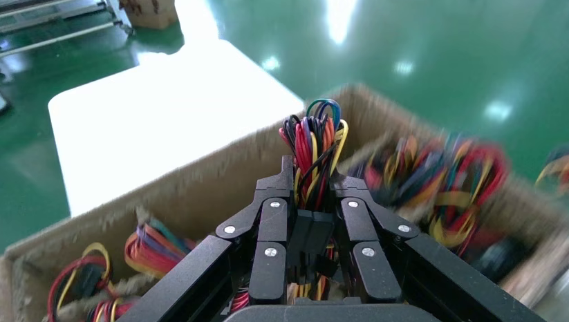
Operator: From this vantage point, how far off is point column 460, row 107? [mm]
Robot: 1909
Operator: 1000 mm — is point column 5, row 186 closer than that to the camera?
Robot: no
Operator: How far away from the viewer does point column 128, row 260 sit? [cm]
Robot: 23.4
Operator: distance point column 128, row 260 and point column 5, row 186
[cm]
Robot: 193.2
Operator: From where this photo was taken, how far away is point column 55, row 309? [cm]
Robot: 22.7
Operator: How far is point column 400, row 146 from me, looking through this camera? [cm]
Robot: 33.2
